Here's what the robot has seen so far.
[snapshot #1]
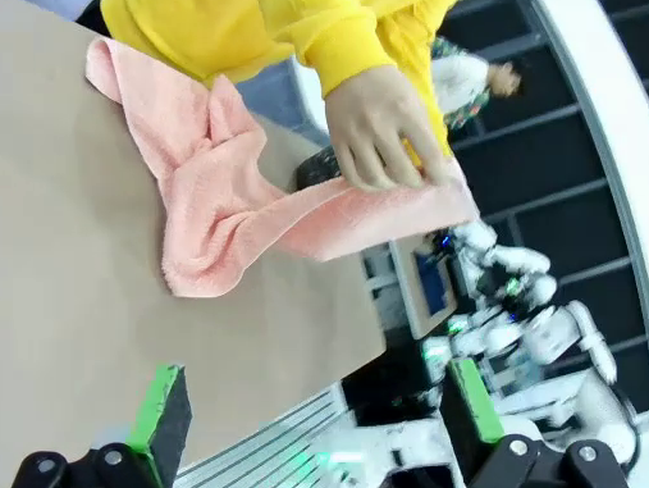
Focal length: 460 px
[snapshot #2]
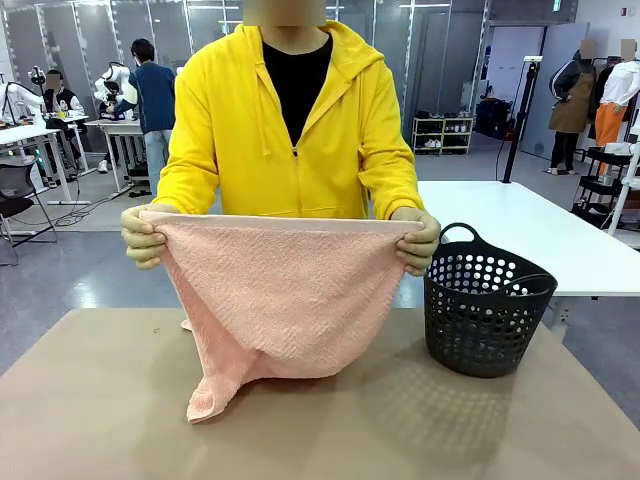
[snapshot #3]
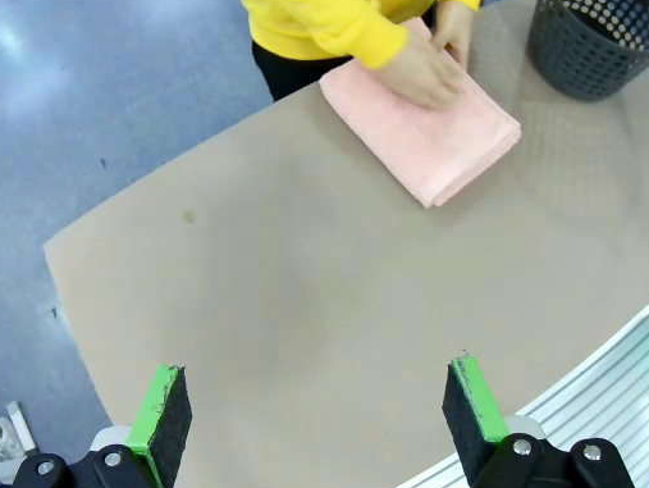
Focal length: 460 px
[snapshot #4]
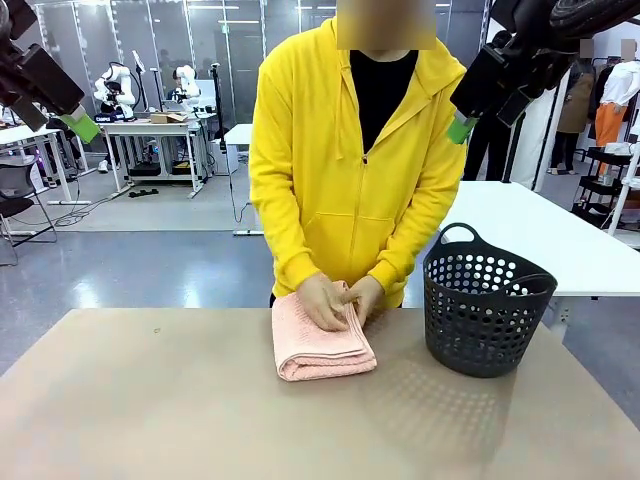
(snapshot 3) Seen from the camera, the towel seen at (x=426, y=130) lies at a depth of 64.4 centimeters.
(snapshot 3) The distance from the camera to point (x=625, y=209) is 66.1 centimeters.
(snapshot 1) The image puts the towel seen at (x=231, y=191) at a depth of 74.1 centimeters.
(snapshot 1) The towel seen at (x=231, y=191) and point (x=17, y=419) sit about 49.0 centimeters from each other.
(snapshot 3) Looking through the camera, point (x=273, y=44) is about 75.0 centimeters away.
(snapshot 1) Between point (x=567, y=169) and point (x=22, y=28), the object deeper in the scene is point (x=567, y=169).
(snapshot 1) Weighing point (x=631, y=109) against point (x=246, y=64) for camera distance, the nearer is point (x=246, y=64).
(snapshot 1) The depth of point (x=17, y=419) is 33.7 centimeters.
